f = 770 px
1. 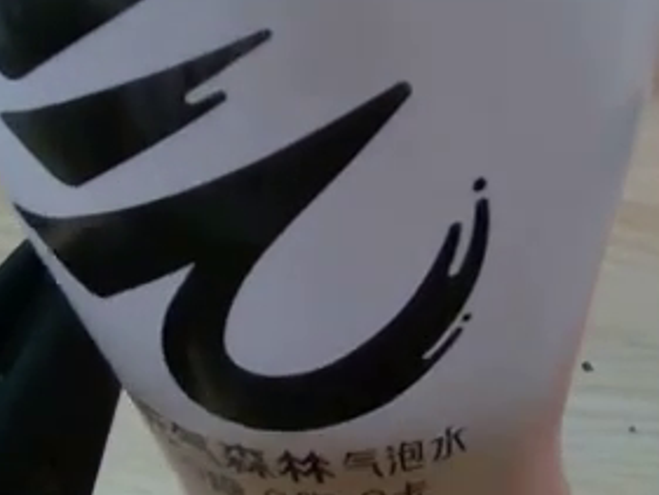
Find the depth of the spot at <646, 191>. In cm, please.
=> Close to 27.3 centimeters.
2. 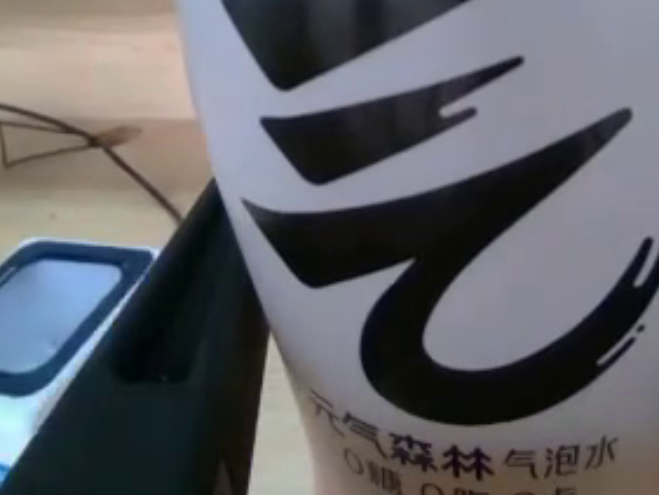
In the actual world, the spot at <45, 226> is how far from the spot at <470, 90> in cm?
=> 57.1 centimeters
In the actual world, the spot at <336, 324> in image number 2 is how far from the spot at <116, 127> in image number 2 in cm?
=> I'd say 71.3 centimeters.
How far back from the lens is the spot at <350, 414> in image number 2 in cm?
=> I'd estimate 9.0 centimeters.
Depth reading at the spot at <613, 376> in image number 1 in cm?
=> About 21.4 centimeters.
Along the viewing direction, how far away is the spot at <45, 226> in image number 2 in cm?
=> Somewhere near 59.3 centimeters.
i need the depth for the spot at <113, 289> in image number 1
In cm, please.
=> Somewhere near 6.9 centimeters.
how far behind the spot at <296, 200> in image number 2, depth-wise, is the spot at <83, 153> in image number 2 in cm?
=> It's 63.3 centimeters farther away.
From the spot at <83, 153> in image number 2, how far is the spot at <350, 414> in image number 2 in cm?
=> It comes to 66.8 centimeters.
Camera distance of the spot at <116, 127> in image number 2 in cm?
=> The spot at <116, 127> in image number 2 sits about 75.7 centimeters away.
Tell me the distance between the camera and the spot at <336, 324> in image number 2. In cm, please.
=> I'd estimate 8.4 centimeters.
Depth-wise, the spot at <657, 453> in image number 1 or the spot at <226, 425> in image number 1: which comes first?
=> The spot at <226, 425> in image number 1 is nearer the lens.
